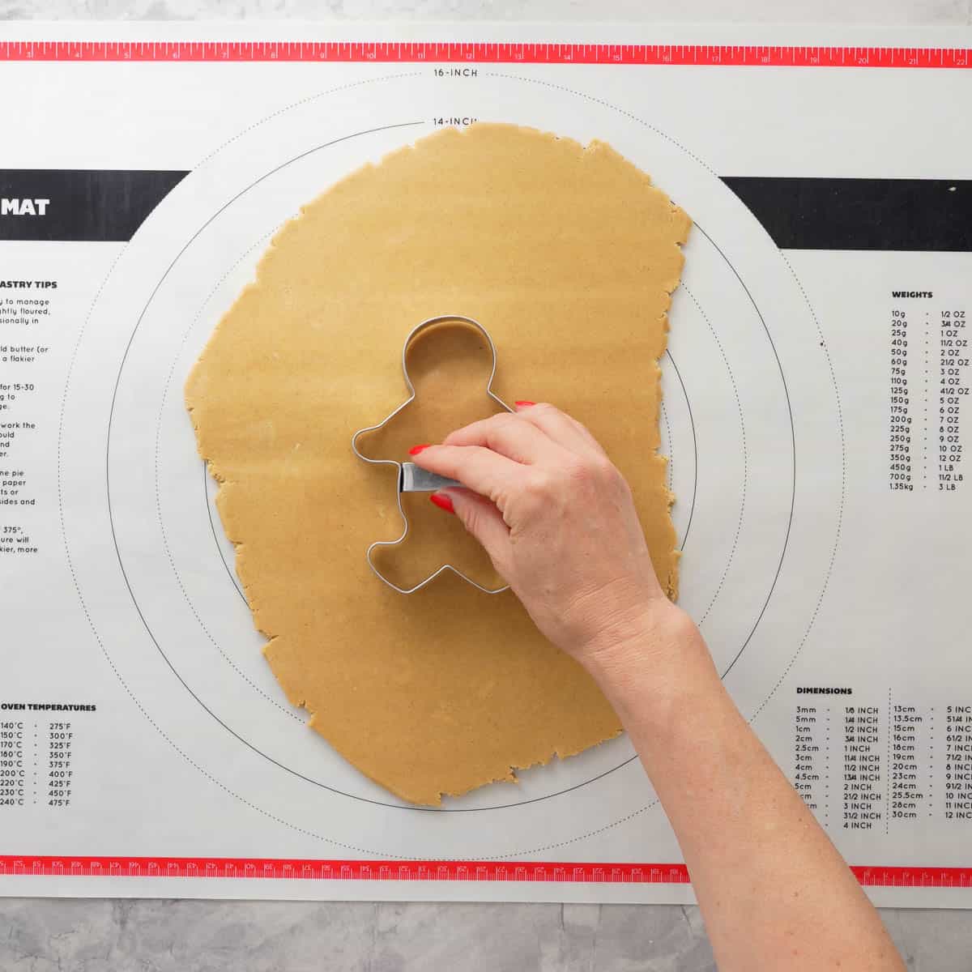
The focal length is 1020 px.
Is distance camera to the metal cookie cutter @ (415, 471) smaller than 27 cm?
No

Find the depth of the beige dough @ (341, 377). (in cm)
The depth is 54.3 cm.

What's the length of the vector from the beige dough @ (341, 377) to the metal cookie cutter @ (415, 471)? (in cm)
That's roughly 7.5 cm.

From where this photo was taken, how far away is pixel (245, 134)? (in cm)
About 55.3 cm from the camera.

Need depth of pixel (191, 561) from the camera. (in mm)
Around 553 mm.

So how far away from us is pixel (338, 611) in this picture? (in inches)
Its depth is about 21.3 in.

